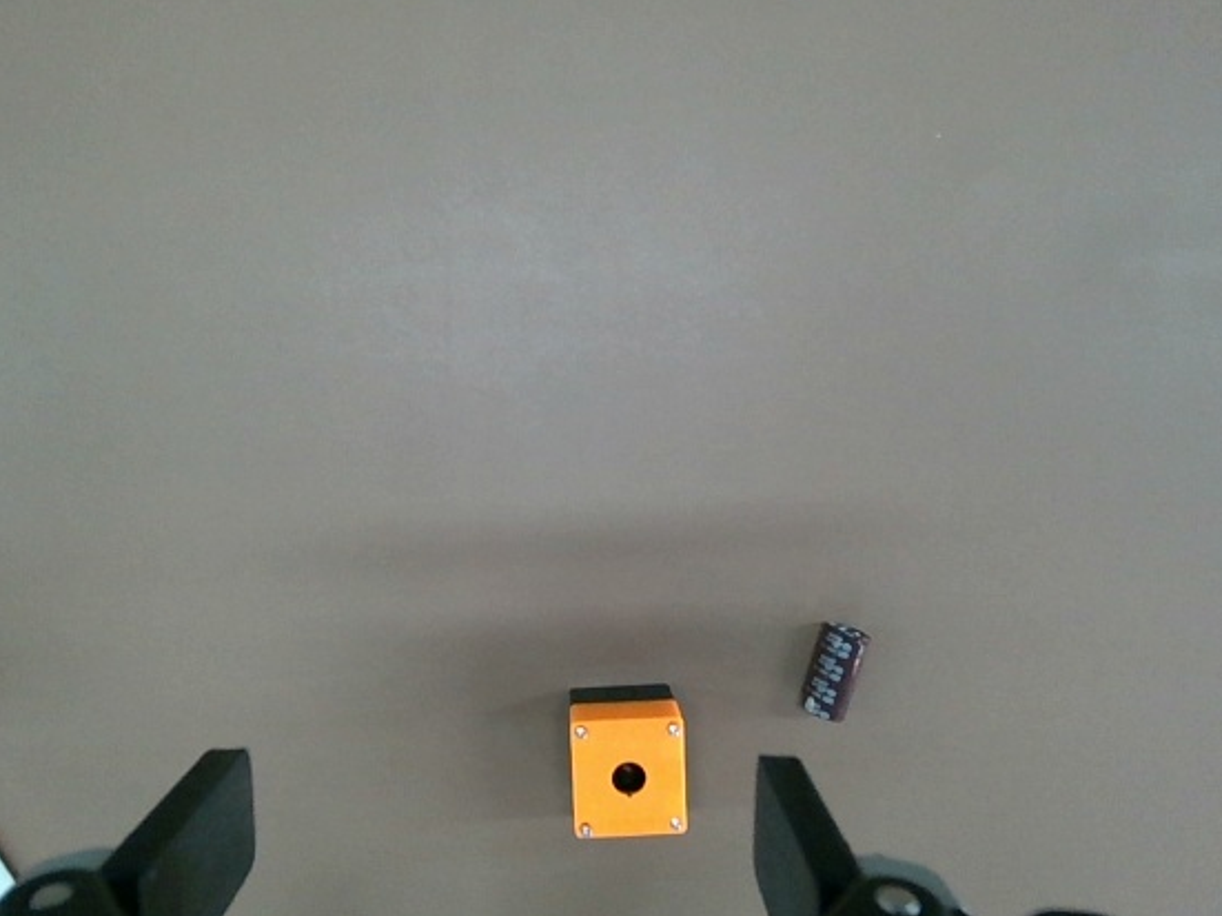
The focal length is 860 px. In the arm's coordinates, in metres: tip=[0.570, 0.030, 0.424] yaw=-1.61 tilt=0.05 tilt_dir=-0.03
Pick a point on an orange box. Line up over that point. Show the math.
Orange box: pixel (624, 728)
Where the gripper would land: (548, 513)
Offset right in the picture: about 0.047 m
Offset up in the picture: about -0.133 m
Picture right, in the arm's axes = (cos(yaw), sin(yaw)) = (cos(-1.61), sin(-1.61)) = (-0.039, -0.999)
Picture up, in the arm's axes = (-sin(yaw), cos(yaw)) = (0.999, -0.039)
Move = offset right * picture right + offset up * picture up = 0.047 * (-0.039, -0.999) + (-0.133) * (0.999, -0.039) = (-0.135, -0.042) m
New position = tip + move = (0.570, 0.030) + (-0.135, -0.042) = (0.435, -0.012) m
Length of the move = sqrt((-0.135)^2 + (-0.042)^2) = 0.141 m
Lined up already (within 0.02 m)? 0.141 >= 0.02, so no
